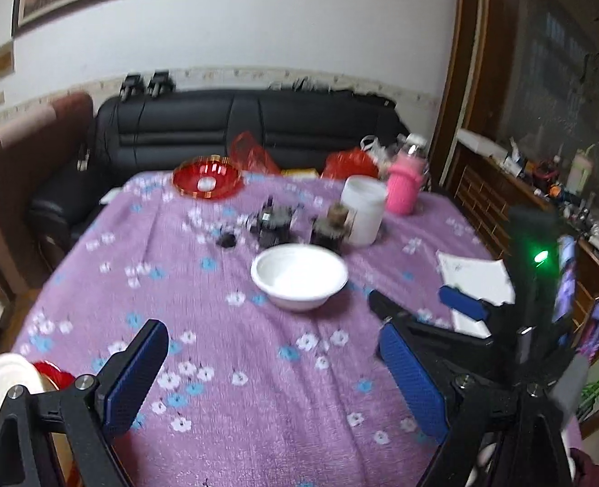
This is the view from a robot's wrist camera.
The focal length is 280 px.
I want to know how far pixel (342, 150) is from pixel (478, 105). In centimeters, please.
84.0 centimetres.
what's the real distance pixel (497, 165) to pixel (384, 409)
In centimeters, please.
120.9 centimetres.
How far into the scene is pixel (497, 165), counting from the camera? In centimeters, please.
100.1 centimetres.
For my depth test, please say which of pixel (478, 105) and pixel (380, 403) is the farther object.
Pixel (478, 105).
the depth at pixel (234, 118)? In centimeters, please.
132.1 centimetres.
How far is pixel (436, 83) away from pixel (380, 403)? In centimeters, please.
201.1 centimetres.
